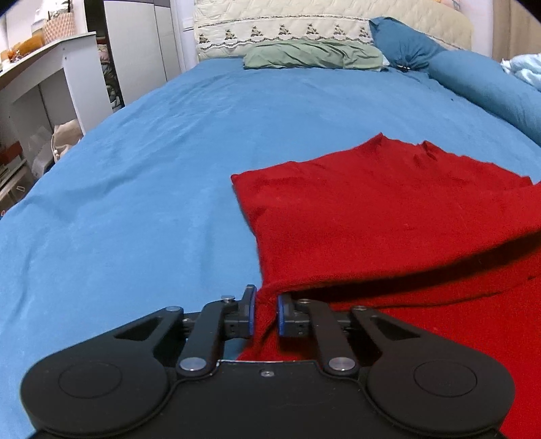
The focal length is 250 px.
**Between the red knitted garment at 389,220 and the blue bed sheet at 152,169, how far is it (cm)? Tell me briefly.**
About 26.4 centimetres.

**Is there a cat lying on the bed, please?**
No, there isn't.

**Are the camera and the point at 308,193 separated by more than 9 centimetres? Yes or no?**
yes

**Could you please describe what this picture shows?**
A black gripper is holding a piece of red fabric over a bed covered in blue, with pillows at the far end and pale furniture to the left.

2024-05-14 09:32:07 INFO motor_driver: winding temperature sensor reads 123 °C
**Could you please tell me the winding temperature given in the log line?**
123 °C

